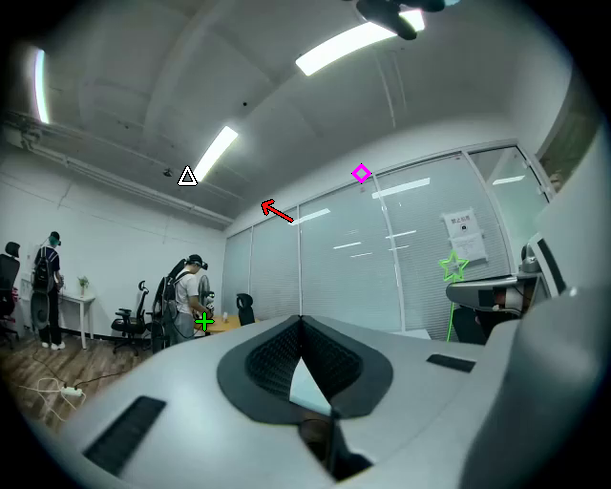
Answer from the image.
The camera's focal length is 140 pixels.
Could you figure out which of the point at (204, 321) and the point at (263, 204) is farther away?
the point at (263, 204)
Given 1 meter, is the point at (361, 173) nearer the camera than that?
nope
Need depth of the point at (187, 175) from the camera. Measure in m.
~2.04 meters
